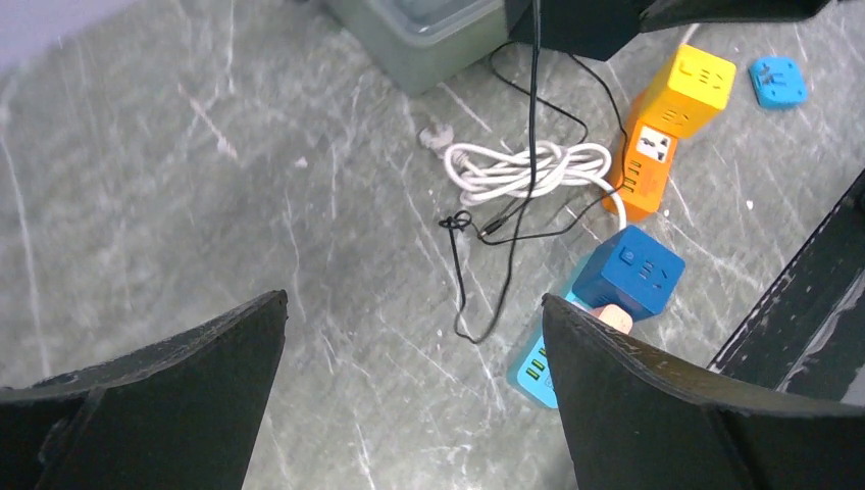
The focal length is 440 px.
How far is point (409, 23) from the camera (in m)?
0.38
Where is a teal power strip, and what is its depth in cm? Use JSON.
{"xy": [529, 378], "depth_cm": 39.2}
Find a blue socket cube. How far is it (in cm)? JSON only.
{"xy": [776, 76], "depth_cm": 53.9}
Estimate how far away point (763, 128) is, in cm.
53.4
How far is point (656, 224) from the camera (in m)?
0.48
